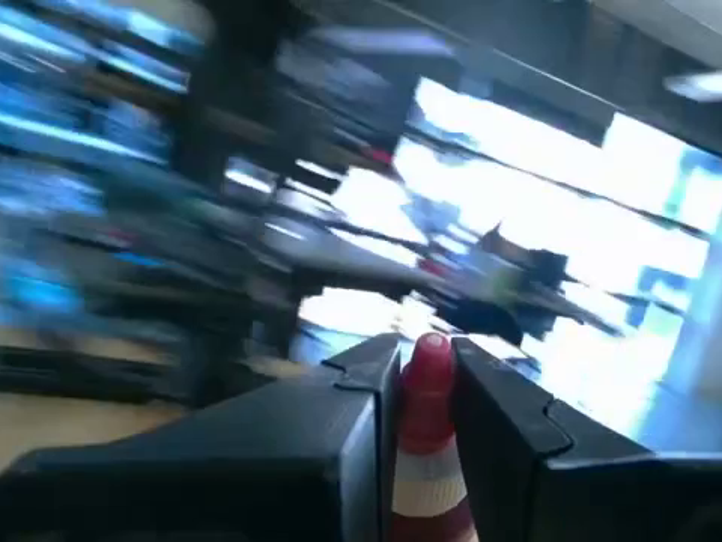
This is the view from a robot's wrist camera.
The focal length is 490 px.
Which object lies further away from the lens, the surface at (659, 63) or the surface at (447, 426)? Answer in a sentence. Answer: Of the surface at (659, 63) and the surface at (447, 426), the more remote from the camera is the surface at (659, 63).
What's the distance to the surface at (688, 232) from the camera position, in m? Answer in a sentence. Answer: Along the camera's viewing axis, the surface at (688, 232) is 3.23 metres out.
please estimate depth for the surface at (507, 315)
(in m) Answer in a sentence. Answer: In camera coordinates, the surface at (507, 315) has a depth of 3.02 metres.
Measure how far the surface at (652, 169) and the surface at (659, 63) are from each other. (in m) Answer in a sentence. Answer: The surface at (652, 169) and the surface at (659, 63) are 0.67 metres apart.
